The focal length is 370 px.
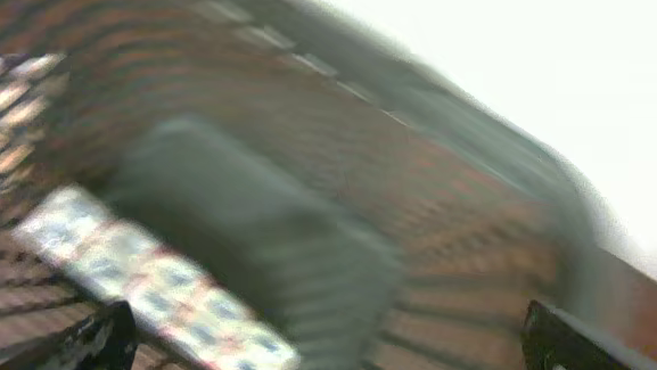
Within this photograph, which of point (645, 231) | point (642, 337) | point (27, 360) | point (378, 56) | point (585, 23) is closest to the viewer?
point (27, 360)

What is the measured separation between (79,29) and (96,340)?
0.417 metres

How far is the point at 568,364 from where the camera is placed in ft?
0.238

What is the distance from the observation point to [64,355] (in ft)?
0.223

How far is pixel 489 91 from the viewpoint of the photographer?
41.3cm

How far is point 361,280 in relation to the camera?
16.55 inches

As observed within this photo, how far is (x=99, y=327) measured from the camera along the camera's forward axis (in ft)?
0.256

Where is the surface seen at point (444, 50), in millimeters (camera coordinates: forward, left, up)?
(400, -127, 147)

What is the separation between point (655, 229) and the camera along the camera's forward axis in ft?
1.493

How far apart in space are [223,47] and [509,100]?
307 millimetres

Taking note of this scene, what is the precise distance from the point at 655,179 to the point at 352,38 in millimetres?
369

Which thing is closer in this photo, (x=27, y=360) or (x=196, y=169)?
(x=27, y=360)

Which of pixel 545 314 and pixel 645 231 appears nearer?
pixel 545 314

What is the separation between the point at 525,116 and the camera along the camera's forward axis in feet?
1.354

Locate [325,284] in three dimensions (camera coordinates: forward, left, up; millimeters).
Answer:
(422, 4, -113)

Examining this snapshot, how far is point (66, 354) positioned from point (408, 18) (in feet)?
1.336

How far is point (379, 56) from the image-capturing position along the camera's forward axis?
0.904ft

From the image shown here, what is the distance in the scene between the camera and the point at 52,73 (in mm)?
391

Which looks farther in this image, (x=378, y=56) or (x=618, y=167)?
(x=618, y=167)

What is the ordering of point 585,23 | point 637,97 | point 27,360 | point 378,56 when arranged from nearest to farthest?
point 27,360 → point 378,56 → point 585,23 → point 637,97

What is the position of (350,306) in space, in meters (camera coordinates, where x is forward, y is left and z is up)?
(0.415, -0.024, -0.137)

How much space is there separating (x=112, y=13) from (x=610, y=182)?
577 mm

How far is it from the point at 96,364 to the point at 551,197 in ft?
1.036
